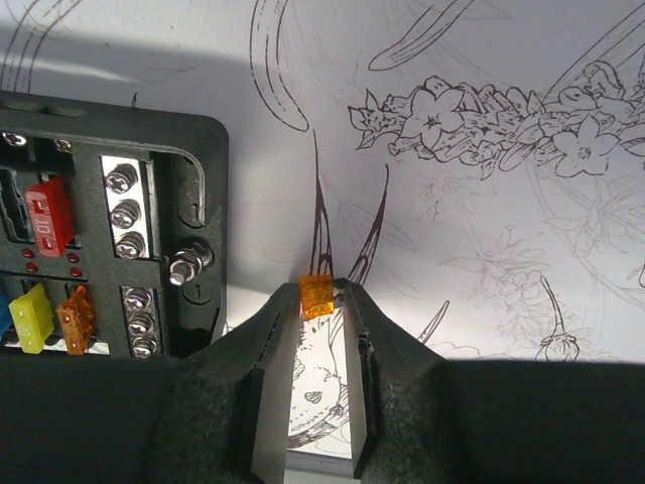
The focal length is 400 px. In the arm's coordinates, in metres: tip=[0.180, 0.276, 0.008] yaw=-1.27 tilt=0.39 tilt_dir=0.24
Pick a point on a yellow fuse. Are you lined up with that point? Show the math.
Yellow fuse: pixel (32, 315)
Where the gripper would land: (310, 292)
Offset right in the image ≈ -0.081 m
Offset up in the image ≈ 0.013 m (as if seen from straight overhead; perspective puts the point's pixel below the landing spot)
Image right, in the arm's axes = (cos(yaw), sin(yaw)) = (cos(-1.27), sin(-1.27)) = (0.296, -0.955)
Image up, in the arm's axes = (-sin(yaw), cos(yaw)) = (0.955, 0.296)
Move = offset right * image right + offset up * image up = -0.081 * (0.296, -0.955) + 0.013 * (0.955, 0.296) = (-0.012, 0.081) m
Goal = tip + move = (0.180, 0.276) + (-0.012, 0.081) = (0.168, 0.357) m
Length of the move = sqrt((-0.012)^2 + 0.081^2) = 0.082 m
Lined up (within 0.02 m)? 0.082 >= 0.02, so no
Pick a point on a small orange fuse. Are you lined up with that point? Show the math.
Small orange fuse: pixel (75, 312)
Where the gripper would land: (310, 292)
Offset right in the image ≈ -0.068 m
Offset up in the image ≈ 0.014 m (as if seen from straight overhead; perspective puts the point's pixel below the landing spot)
Image right, in the arm's axes = (cos(yaw), sin(yaw)) = (cos(-1.27), sin(-1.27)) = (0.296, -0.955)
Image up, in the arm's axes = (-sin(yaw), cos(yaw)) = (0.955, 0.296)
Move = offset right * image right + offset up * image up = -0.068 * (0.296, -0.955) + 0.014 * (0.955, 0.296) = (-0.007, 0.069) m
Goal = tip + move = (0.180, 0.276) + (-0.007, 0.069) = (0.173, 0.345) m
Length of the move = sqrt((-0.007)^2 + 0.069^2) = 0.069 m
Lined up (within 0.02 m)? 0.069 >= 0.02, so no
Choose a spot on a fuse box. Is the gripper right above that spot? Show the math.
Fuse box: pixel (113, 191)
Where the gripper would land: (310, 292)
Offset right in the image ≈ -0.049 m
Offset up in the image ≈ 0.050 m
Image right, in the arm's axes = (cos(yaw), sin(yaw)) = (cos(-1.27), sin(-1.27)) = (0.296, -0.955)
Image up, in the arm's axes = (-sin(yaw), cos(yaw)) = (0.955, 0.296)
Move = offset right * image right + offset up * image up = -0.049 * (0.296, -0.955) + 0.050 * (0.955, 0.296) = (0.033, 0.062) m
Goal = tip + move = (0.180, 0.276) + (0.033, 0.062) = (0.213, 0.338) m
Length of the move = sqrt(0.033^2 + 0.062^2) = 0.070 m
Lined up (within 0.02 m)? 0.070 >= 0.02, so no
